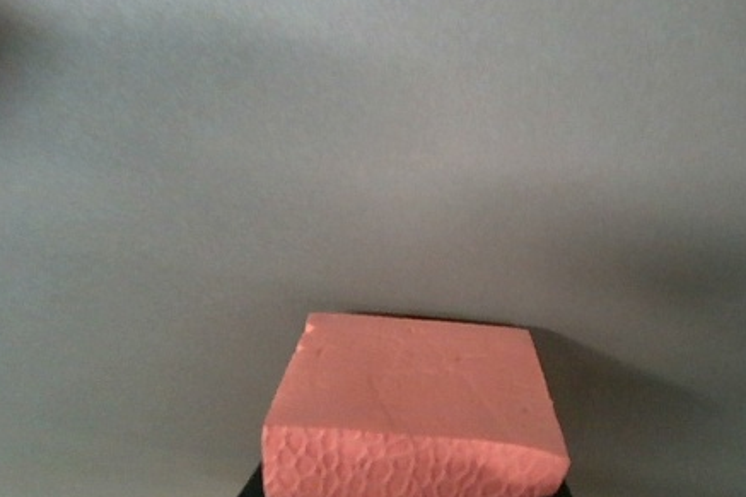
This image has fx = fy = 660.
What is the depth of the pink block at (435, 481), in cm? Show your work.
Real size ~ 5.8 cm
Opposite edges: (265, 480), (558, 482)
Size in the image = sqrt((558 - 265)**2 + (482 - 480)**2) = 293 px
Distance from the camera = focal length * real size / size in the image = 660 * 5.8 / 293 = 13.1 cm
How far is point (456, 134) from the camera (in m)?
0.176
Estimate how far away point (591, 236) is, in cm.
18.2
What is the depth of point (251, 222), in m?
0.185
